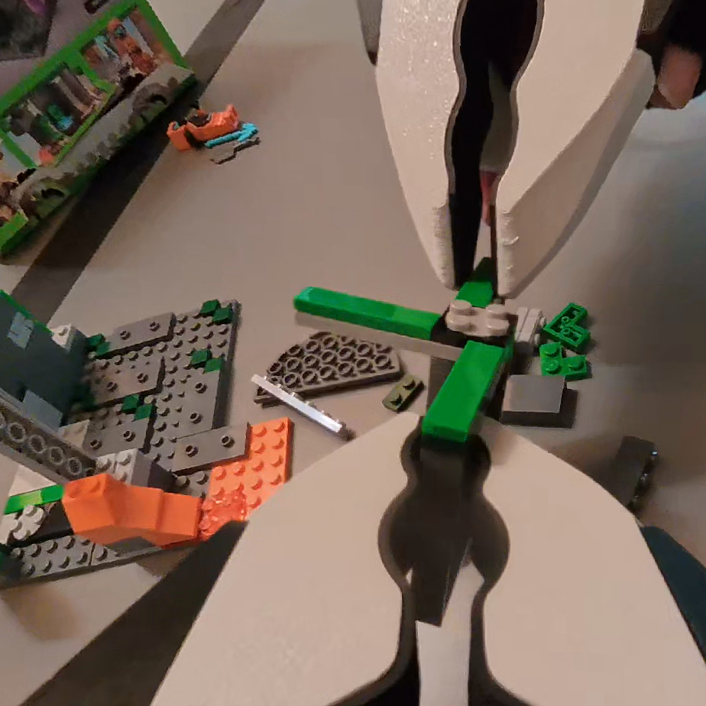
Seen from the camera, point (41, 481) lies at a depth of 11.1 in.
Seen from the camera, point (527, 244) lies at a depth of 5.6 in.
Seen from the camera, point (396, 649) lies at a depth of 2.7 in.
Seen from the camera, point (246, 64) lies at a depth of 19.7 in.
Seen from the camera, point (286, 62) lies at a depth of 18.8 in.
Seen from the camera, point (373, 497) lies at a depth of 3.8 in.
